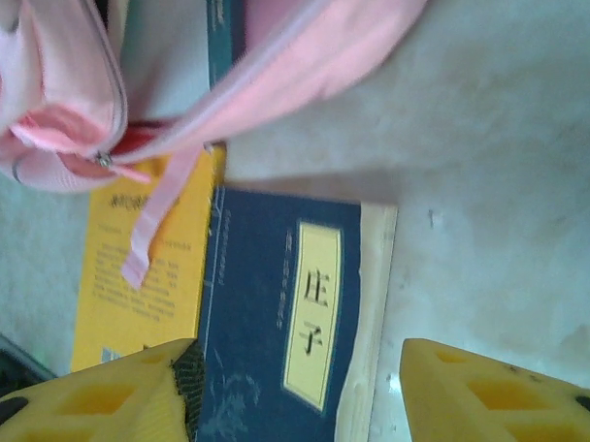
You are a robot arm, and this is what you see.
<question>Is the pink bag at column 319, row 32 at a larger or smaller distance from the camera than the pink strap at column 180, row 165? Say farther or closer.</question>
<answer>closer</answer>
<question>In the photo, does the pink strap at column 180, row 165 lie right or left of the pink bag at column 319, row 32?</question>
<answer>left</answer>
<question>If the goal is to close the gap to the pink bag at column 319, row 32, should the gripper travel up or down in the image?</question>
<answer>up</answer>
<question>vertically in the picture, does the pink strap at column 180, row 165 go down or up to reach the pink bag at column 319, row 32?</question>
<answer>up</answer>
